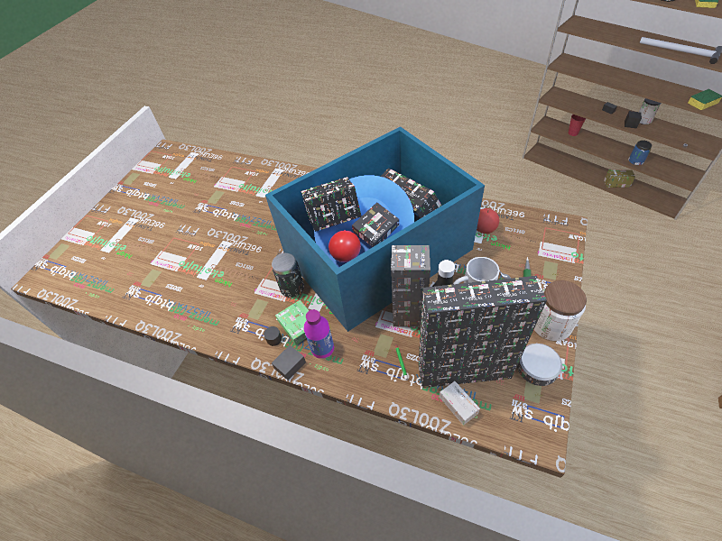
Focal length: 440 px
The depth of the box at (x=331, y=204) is 0.98 m.
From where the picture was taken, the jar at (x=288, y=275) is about 1.04 m away.
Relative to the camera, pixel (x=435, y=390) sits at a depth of 0.93 m.
